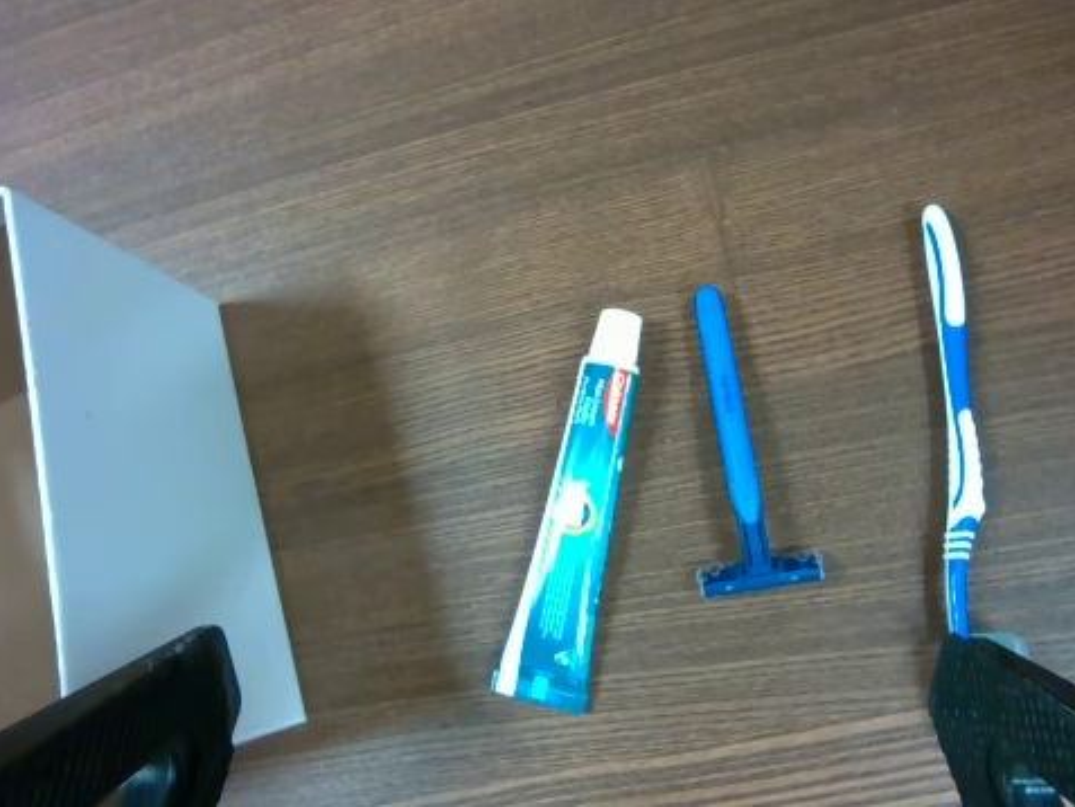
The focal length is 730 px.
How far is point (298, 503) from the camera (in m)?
0.298
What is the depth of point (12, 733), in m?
0.064
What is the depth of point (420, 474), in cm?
29.1
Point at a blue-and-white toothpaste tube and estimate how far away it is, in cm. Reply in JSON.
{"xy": [569, 548], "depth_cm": 25.8}
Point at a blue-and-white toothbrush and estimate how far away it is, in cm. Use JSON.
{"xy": [952, 402], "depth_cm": 25.4}
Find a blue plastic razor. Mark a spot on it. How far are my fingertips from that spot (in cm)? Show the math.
Where the fingertips would meet: at (599, 667), depth ≈ 9.5 cm
Blue plastic razor: at (742, 456), depth ≈ 25.3 cm
Ahead = object depth - fingertip depth = 25.3 - 9.5 = 15.8 cm
Right of the fingertips ≈ 4.9 cm
Down from the fingertips ≈ -1.5 cm
Total distance = sqrt(ahead^2 + right^2 + down^2) = sqrt(15.8^2 + 4.9^2 + (-1.5)^2) = 16.6 cm
